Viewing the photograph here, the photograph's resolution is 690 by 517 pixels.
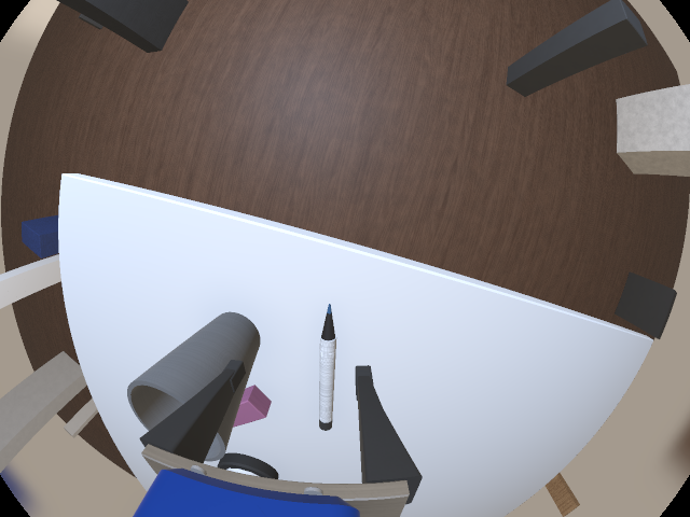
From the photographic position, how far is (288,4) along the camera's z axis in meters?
0.812

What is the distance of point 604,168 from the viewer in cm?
98.5

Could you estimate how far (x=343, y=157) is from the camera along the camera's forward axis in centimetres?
102.0

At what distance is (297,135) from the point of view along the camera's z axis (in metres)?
0.994

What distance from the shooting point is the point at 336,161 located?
3.356ft

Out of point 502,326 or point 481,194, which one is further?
point 481,194

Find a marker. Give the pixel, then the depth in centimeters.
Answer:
[327, 372], 19.9 centimeters

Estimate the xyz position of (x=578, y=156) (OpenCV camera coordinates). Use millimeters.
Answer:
(1414, -617, 981)

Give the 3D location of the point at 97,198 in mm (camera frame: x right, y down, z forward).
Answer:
(-266, -64, 174)

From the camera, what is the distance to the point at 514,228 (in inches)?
42.84

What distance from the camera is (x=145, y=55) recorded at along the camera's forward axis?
82.6 centimetres

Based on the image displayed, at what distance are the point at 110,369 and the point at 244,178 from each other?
0.967 metres

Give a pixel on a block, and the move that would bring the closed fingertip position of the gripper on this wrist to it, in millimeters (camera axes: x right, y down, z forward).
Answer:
[252,406], offset (-60, 77, 73)

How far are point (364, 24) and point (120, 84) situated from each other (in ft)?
4.939

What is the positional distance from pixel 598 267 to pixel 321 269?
204.0cm

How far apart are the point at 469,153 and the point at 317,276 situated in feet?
3.700

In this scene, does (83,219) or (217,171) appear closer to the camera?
(83,219)

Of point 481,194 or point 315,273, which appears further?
point 481,194

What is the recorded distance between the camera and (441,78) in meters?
0.922

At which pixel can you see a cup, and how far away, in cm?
(196, 373), 11.3 cm
